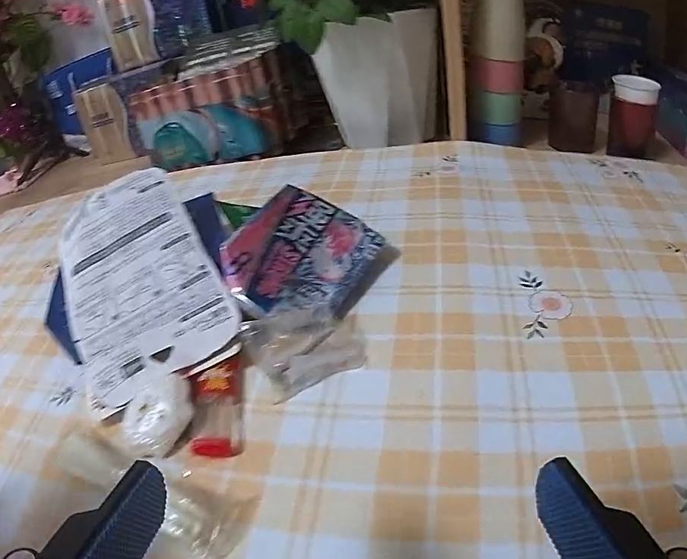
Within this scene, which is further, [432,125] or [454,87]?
[432,125]

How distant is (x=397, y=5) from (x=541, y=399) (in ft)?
1.49

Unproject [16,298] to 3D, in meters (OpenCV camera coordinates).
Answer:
(-0.351, 0.008, 0.410)

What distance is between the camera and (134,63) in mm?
727

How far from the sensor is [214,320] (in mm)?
280

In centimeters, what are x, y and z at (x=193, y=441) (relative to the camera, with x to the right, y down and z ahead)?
(-8.0, 8.4, 22.7)

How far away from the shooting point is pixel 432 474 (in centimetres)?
20.6

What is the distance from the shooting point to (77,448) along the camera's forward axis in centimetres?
23.9

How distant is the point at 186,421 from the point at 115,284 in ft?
0.38

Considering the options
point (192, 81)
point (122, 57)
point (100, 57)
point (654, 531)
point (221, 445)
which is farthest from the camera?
point (100, 57)

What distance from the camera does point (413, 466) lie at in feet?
0.69

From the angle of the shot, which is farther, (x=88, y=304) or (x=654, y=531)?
(x=88, y=304)

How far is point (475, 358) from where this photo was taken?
261 mm

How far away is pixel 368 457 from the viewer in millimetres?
219

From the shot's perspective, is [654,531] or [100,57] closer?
[654,531]

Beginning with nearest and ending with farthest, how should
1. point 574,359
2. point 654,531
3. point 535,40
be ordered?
point 654,531 → point 574,359 → point 535,40

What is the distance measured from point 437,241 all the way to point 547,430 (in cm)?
18.7

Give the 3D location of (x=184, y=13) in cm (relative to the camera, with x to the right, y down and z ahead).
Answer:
(-26.6, -45.6, 66.3)

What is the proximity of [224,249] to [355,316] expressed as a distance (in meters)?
0.10

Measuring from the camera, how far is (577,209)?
386 millimetres

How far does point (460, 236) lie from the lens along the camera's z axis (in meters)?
0.37

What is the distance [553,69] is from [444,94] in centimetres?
20.4

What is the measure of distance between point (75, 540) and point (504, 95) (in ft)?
1.90
